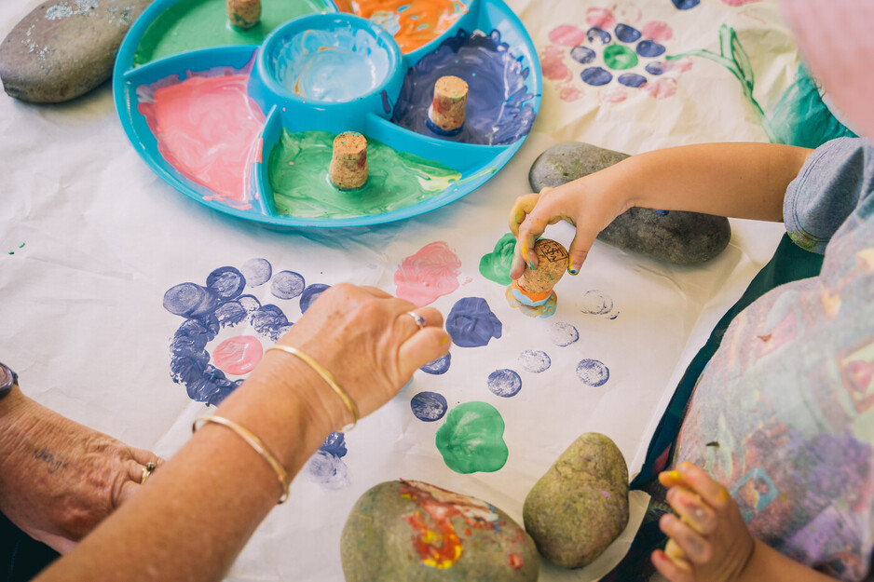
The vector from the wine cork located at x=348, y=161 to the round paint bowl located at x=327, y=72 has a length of 0.116 meters.
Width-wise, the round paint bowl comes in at 0.117 meters.
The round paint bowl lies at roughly 0.590 meters from the camera.
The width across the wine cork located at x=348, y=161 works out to 0.025 meters.
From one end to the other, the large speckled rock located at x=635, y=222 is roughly 0.142 meters.
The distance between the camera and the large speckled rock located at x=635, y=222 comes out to 0.522 meters.
